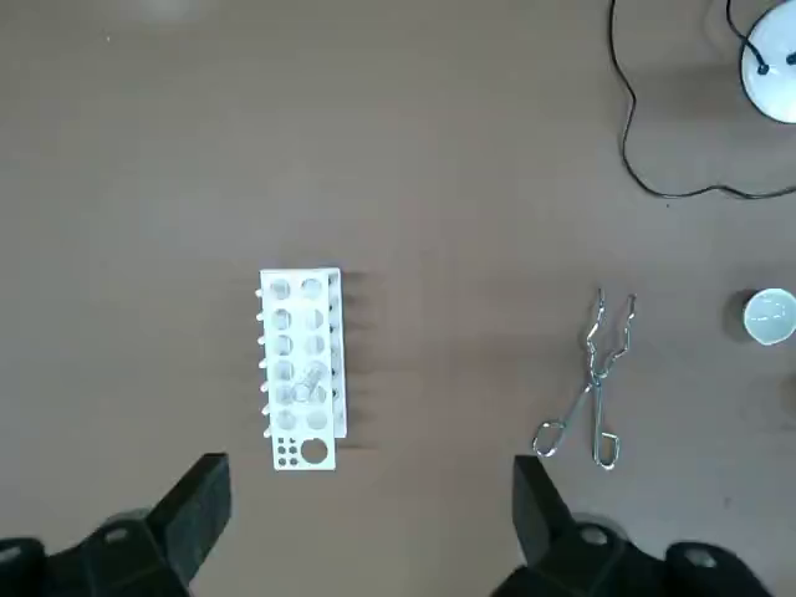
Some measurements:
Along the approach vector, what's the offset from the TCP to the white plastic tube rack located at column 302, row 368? ~14.3 inches
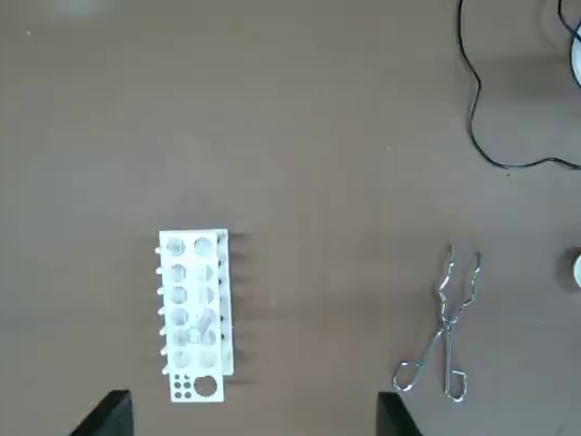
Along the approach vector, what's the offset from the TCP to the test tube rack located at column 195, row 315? ~14.4 inches
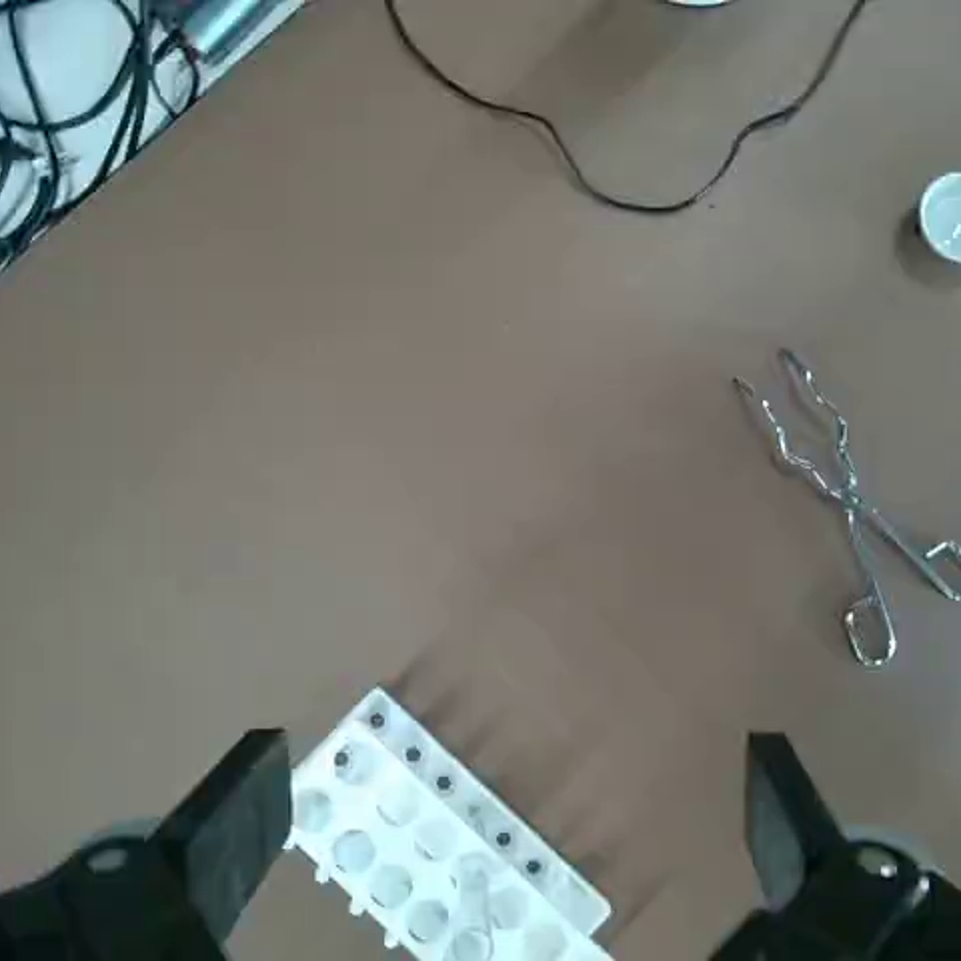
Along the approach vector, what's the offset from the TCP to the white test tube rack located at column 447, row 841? ~9.9 inches
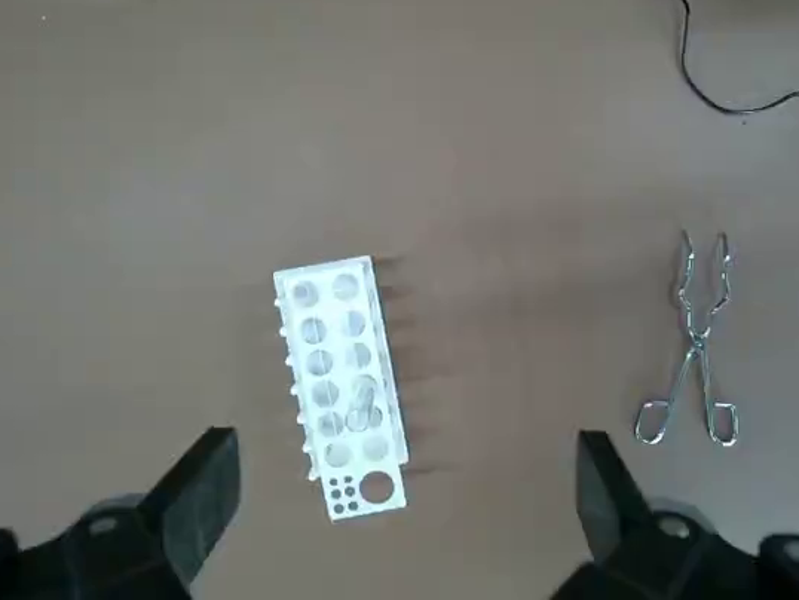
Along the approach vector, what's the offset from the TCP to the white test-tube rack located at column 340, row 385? ~13.1 inches
